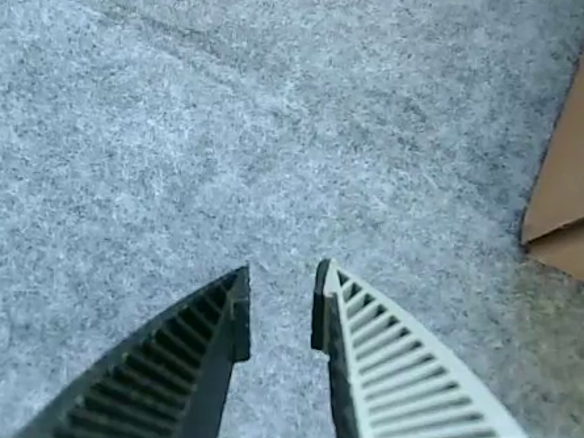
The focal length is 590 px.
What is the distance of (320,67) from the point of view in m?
0.170

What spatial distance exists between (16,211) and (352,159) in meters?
0.090

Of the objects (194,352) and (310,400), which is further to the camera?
(310,400)

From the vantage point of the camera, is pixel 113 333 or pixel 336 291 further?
pixel 113 333

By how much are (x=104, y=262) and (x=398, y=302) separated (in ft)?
0.251

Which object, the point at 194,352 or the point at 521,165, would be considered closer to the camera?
the point at 194,352

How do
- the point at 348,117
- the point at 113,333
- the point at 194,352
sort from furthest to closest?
the point at 348,117, the point at 113,333, the point at 194,352

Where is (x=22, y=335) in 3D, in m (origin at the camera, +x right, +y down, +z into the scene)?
(-0.066, 0.028, 0.145)

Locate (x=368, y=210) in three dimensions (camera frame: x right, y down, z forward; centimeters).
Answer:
(2.1, -0.2, 16.1)

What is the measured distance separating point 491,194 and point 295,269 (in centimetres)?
5.9

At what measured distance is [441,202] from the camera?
164 mm

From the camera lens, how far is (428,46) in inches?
6.91

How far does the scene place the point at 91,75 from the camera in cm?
16.3

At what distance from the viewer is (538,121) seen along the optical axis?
17.3 cm

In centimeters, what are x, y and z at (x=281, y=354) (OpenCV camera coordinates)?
(-0.3, 3.4, 15.0)

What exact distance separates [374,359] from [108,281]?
79mm

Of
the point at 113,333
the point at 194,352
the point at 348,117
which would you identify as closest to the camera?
the point at 194,352

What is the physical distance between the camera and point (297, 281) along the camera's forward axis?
0.155 metres

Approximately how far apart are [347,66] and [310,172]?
35 millimetres

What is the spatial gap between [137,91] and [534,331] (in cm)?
12.5

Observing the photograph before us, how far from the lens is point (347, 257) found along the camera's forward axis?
15.7 cm

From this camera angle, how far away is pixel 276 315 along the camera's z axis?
152mm

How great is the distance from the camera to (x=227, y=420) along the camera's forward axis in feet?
0.477
